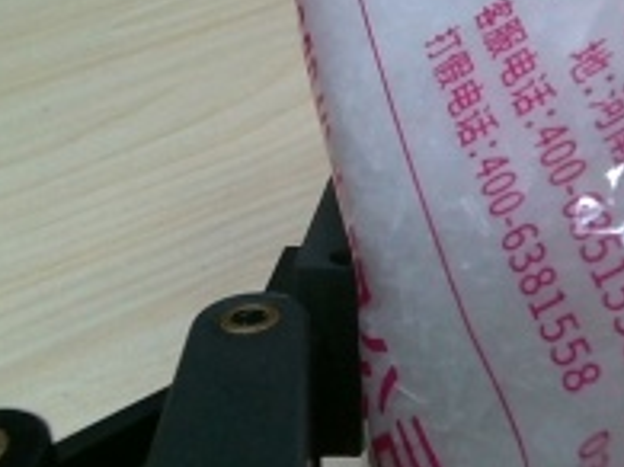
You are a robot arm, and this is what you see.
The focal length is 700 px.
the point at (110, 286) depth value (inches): 8.4
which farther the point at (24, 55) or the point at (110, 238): point at (24, 55)
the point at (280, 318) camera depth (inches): 3.1
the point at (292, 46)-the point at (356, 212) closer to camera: point at (356, 212)
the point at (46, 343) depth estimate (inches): 8.1
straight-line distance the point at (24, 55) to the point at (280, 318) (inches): 9.7
